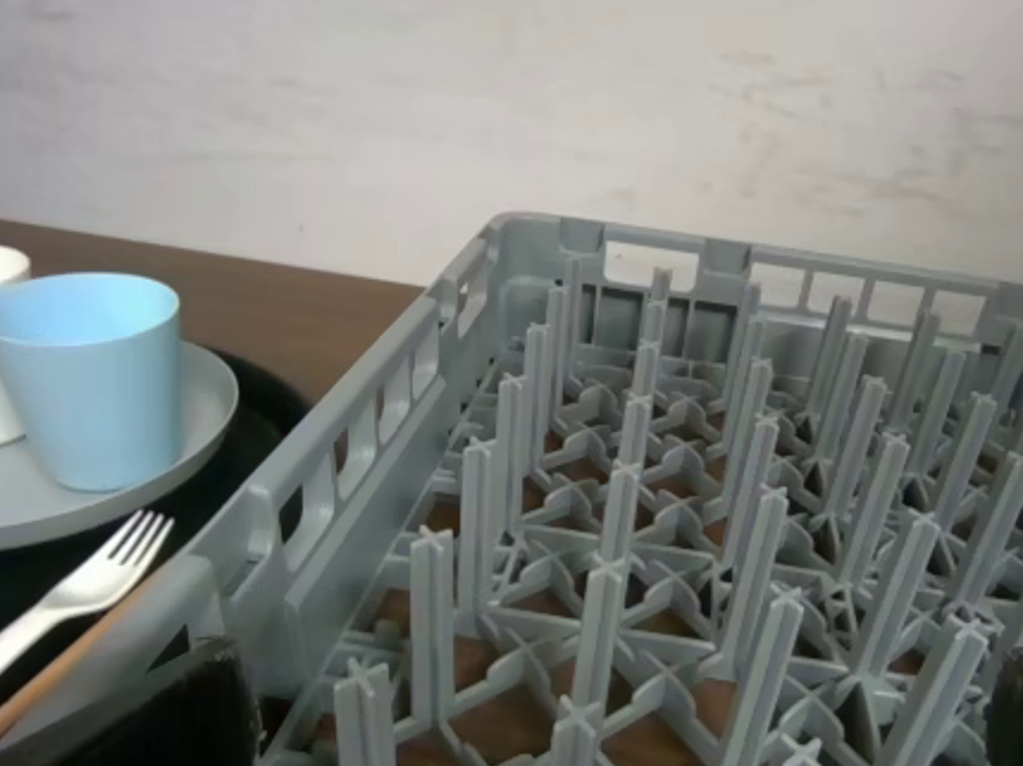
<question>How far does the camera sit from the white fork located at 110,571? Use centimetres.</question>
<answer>31.9</answer>
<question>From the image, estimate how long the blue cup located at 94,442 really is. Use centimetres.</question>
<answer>10.2</answer>
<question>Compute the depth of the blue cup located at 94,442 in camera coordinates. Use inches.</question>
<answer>13.7</answer>
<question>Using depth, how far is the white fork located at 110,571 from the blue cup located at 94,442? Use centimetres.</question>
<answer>6.5</answer>
